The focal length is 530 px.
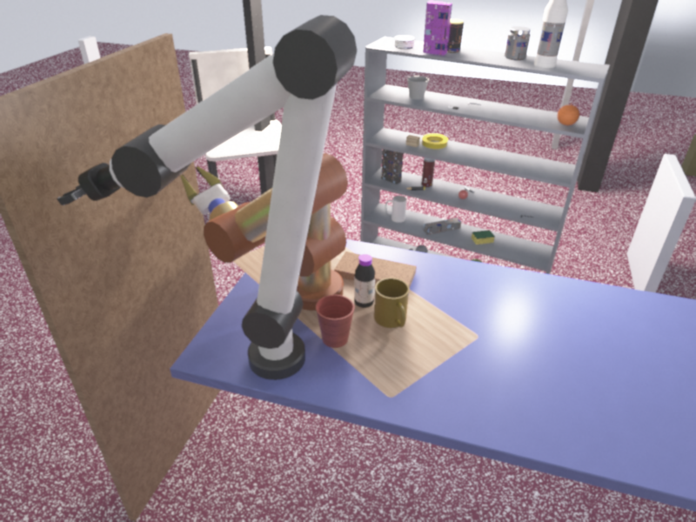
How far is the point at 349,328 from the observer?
114.6 centimetres

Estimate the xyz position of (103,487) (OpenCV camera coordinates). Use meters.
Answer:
(-0.767, 0.709, 1.668)

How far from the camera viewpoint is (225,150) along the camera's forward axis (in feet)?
8.745

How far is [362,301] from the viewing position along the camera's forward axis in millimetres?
1263

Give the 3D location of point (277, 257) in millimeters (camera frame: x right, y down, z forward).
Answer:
(-122, -7, 926)

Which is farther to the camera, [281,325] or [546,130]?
[546,130]

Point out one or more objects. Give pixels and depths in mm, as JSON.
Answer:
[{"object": "mug", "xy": [391, 307], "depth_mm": 1182}, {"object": "cup", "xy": [335, 327], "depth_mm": 1117}, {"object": "bottle", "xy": [364, 282], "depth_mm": 1230}]

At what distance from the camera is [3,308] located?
2.364 meters

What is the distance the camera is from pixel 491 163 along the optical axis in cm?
219.3

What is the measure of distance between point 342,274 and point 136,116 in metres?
0.625

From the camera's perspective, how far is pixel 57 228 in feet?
3.586

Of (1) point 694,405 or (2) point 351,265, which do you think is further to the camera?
(2) point 351,265

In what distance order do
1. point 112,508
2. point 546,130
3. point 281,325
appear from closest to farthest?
point 281,325 → point 112,508 → point 546,130

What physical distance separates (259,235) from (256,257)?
9.33 inches

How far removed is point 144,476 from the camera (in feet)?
5.203

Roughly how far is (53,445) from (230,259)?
110.5 centimetres

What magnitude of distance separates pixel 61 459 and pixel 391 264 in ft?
4.222

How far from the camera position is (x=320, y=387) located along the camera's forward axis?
1072mm
